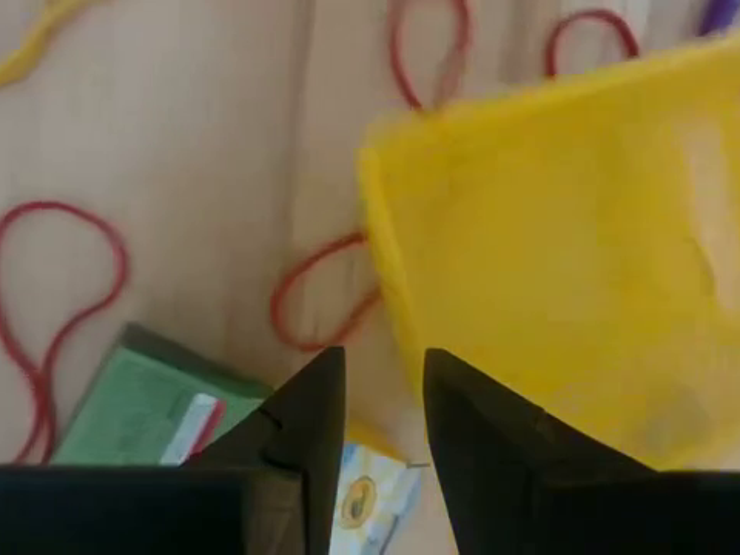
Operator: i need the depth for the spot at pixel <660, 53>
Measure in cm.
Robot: Its depth is about 20.6 cm.
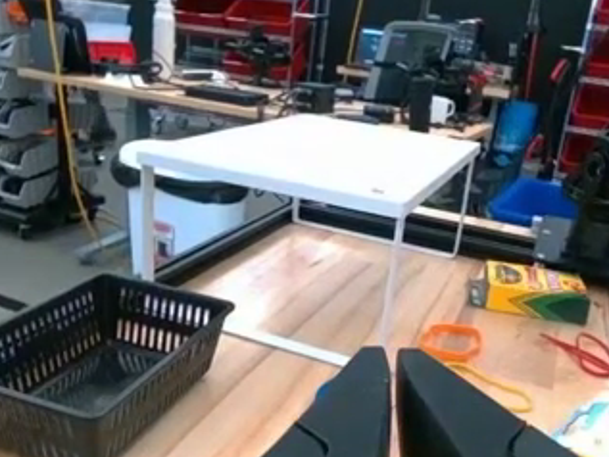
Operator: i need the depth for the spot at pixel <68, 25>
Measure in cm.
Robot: Its depth is about 247.6 cm.
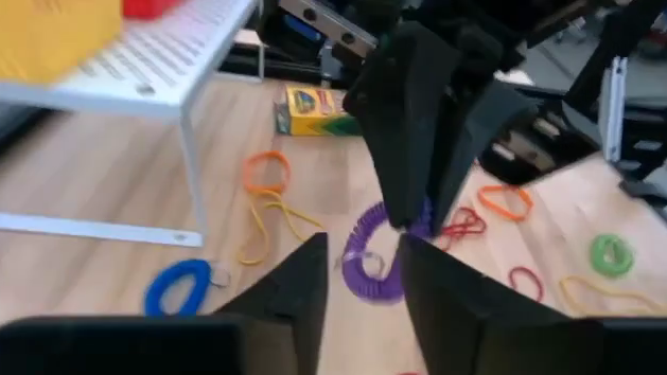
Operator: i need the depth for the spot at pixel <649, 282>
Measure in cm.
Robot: Its depth is about 33.2 cm.
